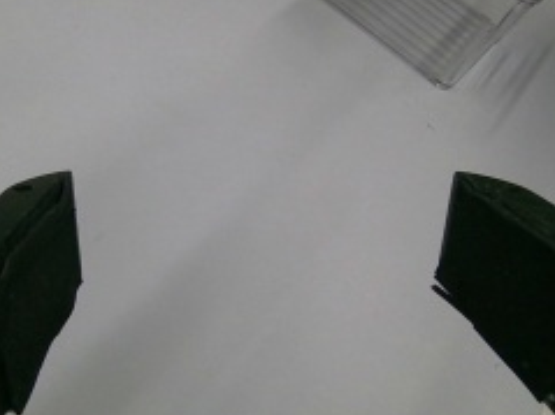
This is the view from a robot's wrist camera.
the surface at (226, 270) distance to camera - 8.8 in
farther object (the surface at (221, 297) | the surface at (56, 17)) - the surface at (56, 17)
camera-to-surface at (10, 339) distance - 2.8 in
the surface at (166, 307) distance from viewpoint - 8.1 in
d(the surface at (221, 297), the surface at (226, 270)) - 0.5 in
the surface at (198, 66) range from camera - 10.8 in
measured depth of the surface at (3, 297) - 2.7 in
